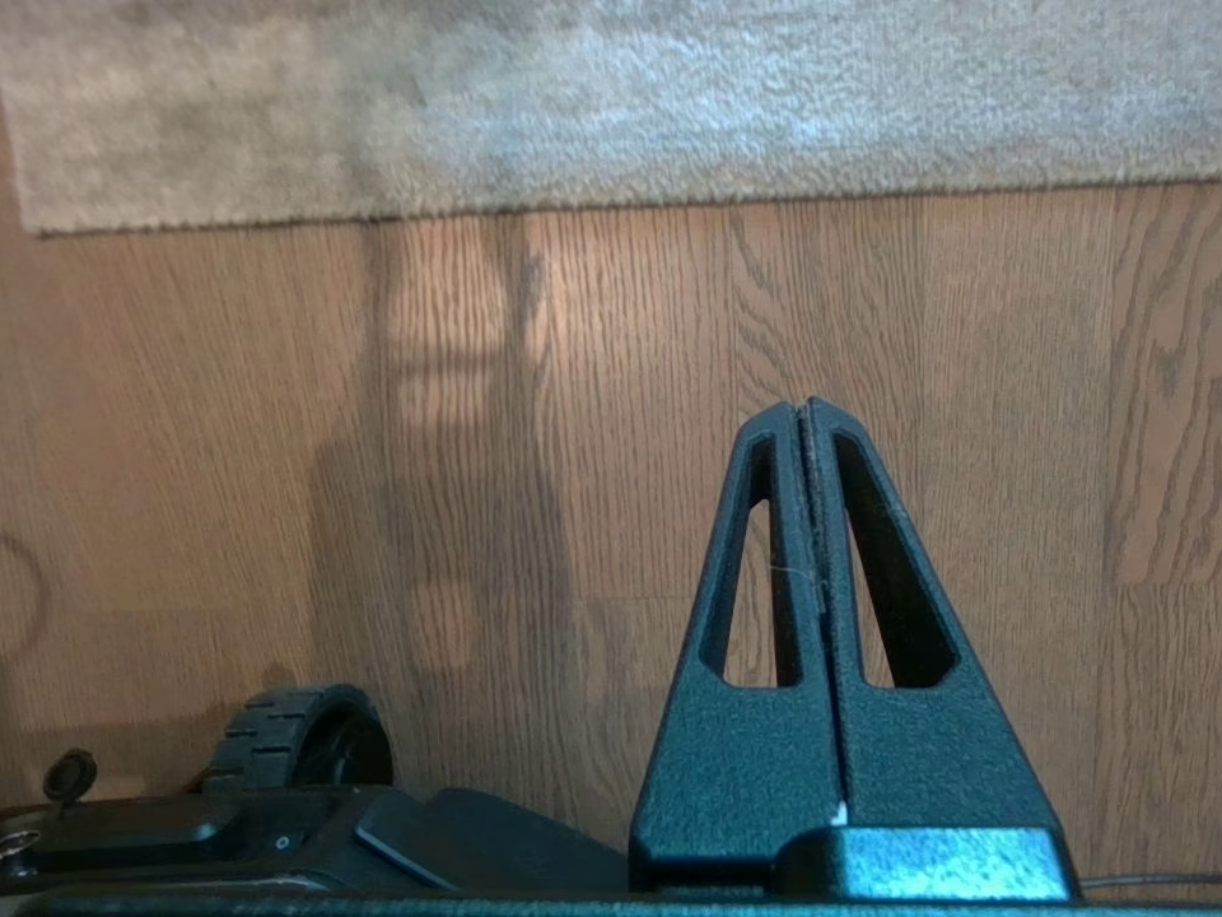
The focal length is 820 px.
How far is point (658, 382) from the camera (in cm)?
56.1
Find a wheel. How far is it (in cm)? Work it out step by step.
Pixel: (303, 740)
Edges: (222, 740), (385, 733)
Size in pixels = sqrt((385 - 222)^2 + (740 - 733)^2) = 163 px
Real size: about 10.1 cm
Distance from the camera = focal length * real size / size in pixels = 820 * 10.1 / 163 = 50.8 cm
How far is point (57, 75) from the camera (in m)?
0.533
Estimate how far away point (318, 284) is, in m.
0.558
